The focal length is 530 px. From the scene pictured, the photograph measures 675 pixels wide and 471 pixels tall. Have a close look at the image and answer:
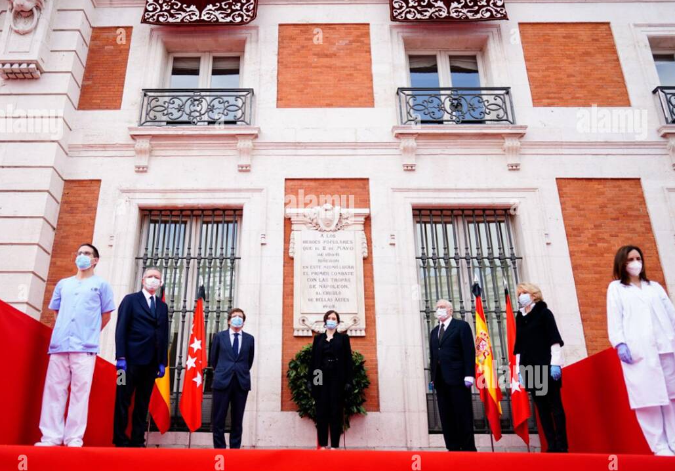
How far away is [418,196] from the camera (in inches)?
363

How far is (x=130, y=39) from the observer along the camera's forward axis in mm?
10447

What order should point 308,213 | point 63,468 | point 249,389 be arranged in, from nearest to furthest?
point 63,468 < point 249,389 < point 308,213

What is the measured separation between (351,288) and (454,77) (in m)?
5.06

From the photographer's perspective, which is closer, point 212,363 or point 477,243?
point 212,363

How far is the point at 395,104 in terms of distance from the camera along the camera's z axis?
9.88m

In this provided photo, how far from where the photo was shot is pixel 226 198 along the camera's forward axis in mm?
9128

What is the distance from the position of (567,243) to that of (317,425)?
5.11 meters

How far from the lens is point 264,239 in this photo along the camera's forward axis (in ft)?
28.9

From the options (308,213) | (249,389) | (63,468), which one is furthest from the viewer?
(308,213)

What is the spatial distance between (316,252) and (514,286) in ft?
10.9

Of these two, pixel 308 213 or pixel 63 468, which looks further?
pixel 308 213

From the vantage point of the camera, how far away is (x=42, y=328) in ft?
18.9

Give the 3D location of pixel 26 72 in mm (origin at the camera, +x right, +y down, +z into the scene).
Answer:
(-5554, -2910, 9320)

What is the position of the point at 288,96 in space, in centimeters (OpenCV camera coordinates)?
(-93, -260, 995)

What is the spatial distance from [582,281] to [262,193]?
215 inches

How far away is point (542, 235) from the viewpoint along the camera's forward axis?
8.95m

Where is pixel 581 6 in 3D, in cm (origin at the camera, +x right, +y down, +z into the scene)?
(488, -458, 1086)

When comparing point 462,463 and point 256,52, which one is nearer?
point 462,463

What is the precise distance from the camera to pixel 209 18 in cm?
1038

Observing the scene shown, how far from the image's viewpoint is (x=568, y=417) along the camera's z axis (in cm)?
725

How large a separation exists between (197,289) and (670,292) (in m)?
7.59

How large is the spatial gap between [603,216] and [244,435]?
22.4ft
